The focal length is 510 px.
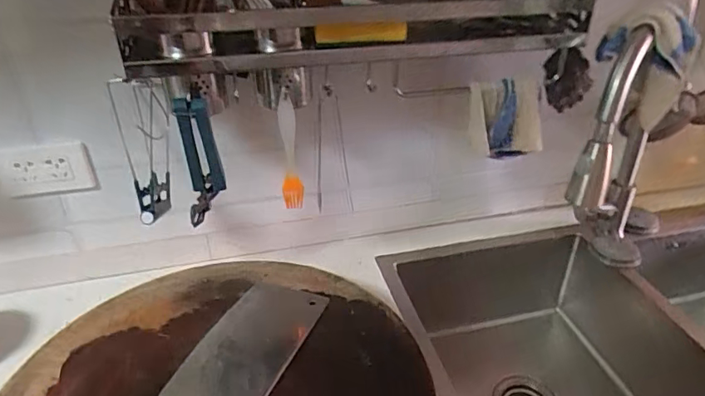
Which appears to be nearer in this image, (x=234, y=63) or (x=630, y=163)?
(x=234, y=63)

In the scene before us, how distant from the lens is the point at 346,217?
91.0cm

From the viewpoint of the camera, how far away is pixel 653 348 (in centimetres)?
98.4

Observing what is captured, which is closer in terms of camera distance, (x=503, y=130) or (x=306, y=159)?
(x=503, y=130)

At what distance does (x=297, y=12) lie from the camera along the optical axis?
21.38 inches

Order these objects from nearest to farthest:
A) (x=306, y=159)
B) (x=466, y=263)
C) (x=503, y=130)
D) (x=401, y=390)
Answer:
(x=401, y=390)
(x=503, y=130)
(x=306, y=159)
(x=466, y=263)

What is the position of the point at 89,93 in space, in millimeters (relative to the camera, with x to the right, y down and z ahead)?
(-341, -135, 668)

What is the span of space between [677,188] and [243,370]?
0.915 m

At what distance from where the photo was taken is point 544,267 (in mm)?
929

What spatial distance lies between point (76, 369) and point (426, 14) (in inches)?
22.67

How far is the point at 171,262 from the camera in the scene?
877 mm

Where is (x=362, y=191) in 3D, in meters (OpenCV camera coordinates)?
(0.019, -0.011, 0.896)

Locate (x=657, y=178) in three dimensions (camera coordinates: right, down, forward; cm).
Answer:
(61.5, -4.0, 100.4)

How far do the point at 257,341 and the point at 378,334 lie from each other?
252 millimetres

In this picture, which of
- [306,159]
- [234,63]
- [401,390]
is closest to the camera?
[401,390]

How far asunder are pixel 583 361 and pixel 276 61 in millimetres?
765

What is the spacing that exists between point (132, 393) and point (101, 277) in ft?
1.169

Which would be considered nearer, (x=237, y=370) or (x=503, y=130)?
(x=503, y=130)

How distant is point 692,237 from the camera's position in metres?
0.903

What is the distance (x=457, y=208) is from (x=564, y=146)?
0.715 ft

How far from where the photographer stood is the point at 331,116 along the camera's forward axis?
2.204ft

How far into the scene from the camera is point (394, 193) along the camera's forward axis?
0.904 m

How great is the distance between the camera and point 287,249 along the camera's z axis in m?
0.907
